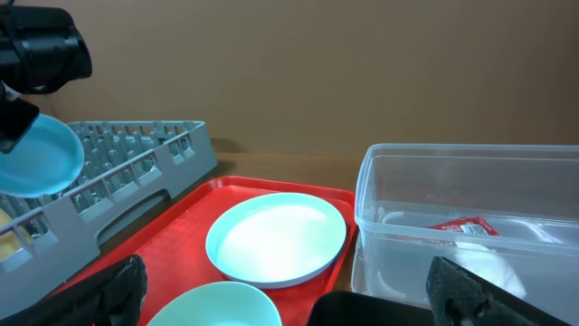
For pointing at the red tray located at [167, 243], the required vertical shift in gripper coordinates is down.
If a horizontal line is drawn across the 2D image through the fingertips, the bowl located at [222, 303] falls below it.
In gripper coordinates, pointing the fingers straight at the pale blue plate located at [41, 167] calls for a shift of 318 millimetres to the left and 91 millimetres down.
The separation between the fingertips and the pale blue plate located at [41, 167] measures 422 millimetres.
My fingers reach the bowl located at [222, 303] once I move 62 millimetres to the left, 167 millimetres down and 124 millimetres forward.
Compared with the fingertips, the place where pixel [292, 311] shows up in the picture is lower.
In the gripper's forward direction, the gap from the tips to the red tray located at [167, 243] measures 261 millimetres.
